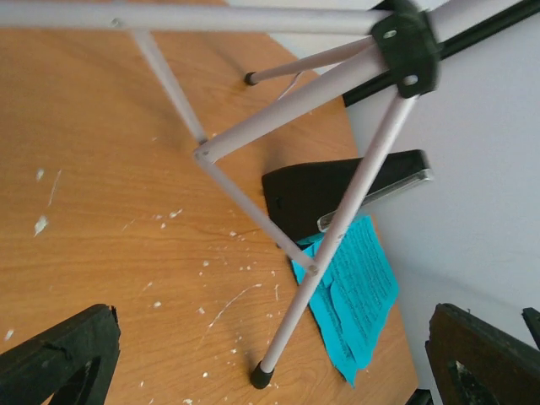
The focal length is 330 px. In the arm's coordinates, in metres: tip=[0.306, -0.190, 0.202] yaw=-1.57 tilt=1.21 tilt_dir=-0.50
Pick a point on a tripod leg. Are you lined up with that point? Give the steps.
Tripod leg: at (380, 148)
Spot straight below the gripper: (24, 361)
Error right in the image ≈ 0.103 m
Error up in the image ≈ 0.127 m
Image right, in the arm's axes = (cos(yaw), sin(yaw)) = (cos(-1.57), sin(-1.57)) = (0.001, -1.000)
Image up, in the arm's axes = (-sin(yaw), cos(yaw)) = (1.000, 0.001)
Move = error right × image right + error up × image up = 0.103 × (0.001, -1.000) + 0.127 × (1.000, 0.001) = (0.127, -0.103) m
Goal = tip + move = (0.306, -0.190) + (0.127, -0.103) = (0.433, -0.293) m
Length of the move = √(0.127² + (-0.103)²) = 0.164 m
Lined up (within 0.02 m)? 0.164 ≥ 0.02, so no
